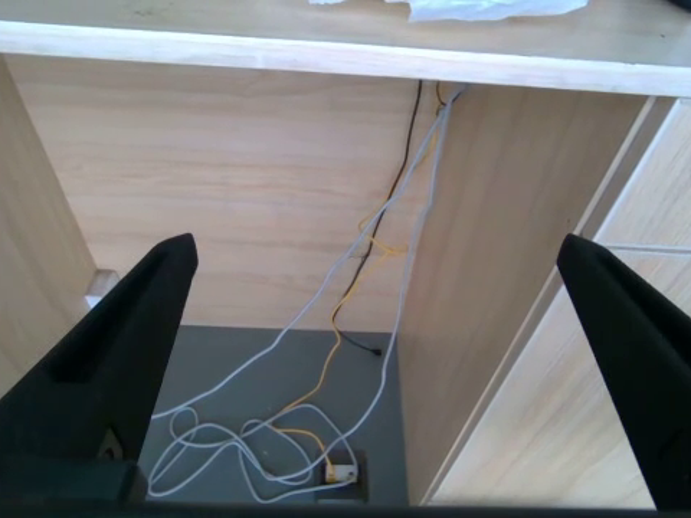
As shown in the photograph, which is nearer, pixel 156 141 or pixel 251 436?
pixel 156 141

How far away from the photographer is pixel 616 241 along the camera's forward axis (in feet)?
1.220

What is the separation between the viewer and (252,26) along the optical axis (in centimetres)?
27.6

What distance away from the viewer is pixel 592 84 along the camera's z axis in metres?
0.275

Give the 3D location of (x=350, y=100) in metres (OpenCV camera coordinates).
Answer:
(0.010, -0.268, 0.830)

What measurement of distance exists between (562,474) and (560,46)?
2.173ft

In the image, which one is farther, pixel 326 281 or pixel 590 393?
pixel 326 281

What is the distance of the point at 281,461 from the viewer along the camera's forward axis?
106.1 cm

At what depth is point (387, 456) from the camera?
1076mm

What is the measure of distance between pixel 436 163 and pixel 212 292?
63.0 centimetres

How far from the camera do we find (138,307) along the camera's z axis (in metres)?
0.092

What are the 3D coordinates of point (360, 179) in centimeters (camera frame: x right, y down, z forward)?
(3.1, -15.2, 93.8)

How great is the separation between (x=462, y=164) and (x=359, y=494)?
0.718m

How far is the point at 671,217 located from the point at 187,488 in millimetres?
1019

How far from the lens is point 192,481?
3.393 feet

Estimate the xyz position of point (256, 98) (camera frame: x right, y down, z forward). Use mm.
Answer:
(-149, -272, 836)

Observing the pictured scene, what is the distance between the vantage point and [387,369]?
3.965ft

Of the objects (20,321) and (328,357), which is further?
(328,357)

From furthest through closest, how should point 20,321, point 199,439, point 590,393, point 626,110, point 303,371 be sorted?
1. point 303,371
2. point 199,439
3. point 20,321
4. point 590,393
5. point 626,110

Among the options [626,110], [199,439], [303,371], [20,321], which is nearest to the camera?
[626,110]

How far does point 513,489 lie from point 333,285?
56.7 centimetres

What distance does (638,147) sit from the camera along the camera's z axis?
323 millimetres

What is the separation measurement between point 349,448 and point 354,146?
0.652 meters
